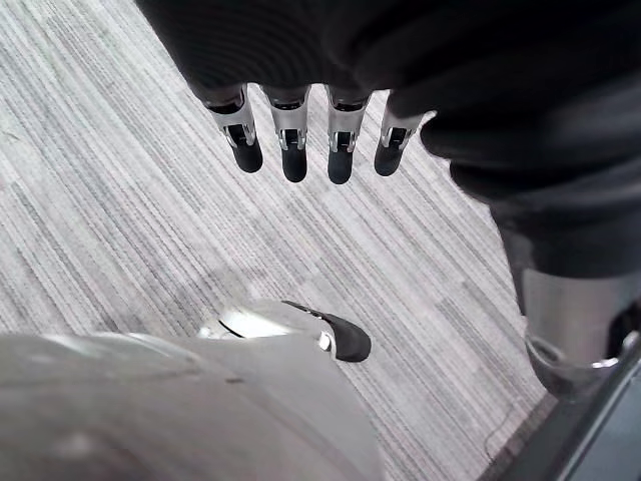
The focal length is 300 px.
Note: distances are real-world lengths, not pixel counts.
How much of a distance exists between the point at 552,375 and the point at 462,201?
1.985ft

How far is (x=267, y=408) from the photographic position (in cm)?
11.6

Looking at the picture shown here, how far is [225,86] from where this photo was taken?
0.090m

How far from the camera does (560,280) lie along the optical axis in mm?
72

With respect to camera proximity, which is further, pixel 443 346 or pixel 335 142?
pixel 443 346

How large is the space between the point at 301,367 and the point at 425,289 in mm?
465

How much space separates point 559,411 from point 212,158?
79.0 centimetres

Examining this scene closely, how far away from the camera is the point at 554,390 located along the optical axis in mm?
97

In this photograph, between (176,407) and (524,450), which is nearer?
(176,407)

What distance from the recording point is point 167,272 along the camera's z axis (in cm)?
52.2

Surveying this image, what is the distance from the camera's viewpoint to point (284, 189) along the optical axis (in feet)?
1.927

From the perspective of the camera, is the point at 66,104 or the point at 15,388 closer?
the point at 15,388

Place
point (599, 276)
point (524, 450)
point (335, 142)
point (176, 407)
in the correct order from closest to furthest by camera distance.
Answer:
point (599, 276) < point (176, 407) < point (335, 142) < point (524, 450)

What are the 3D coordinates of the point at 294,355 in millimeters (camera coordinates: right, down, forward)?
(-20, 62, 179)

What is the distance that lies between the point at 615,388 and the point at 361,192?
533 mm

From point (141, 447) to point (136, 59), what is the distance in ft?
2.453

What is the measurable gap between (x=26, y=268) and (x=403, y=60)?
66.3 cm

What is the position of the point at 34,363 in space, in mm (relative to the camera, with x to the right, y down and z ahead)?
(-81, 31, 83)

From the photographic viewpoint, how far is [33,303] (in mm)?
478

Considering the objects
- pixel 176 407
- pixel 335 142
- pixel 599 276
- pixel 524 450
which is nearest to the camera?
pixel 599 276

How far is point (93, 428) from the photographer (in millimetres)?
77

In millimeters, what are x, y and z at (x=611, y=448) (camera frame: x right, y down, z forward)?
(425, 299, 451)

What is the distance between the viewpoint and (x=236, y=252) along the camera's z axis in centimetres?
54.7
